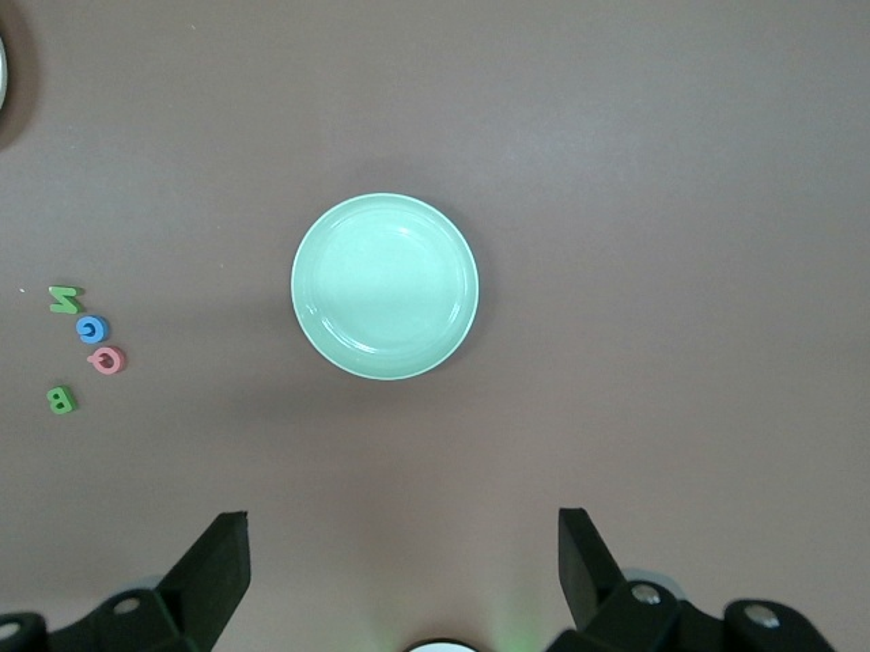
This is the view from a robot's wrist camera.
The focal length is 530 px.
Width-wise, the plate at 385,270 comes in at 197mm.
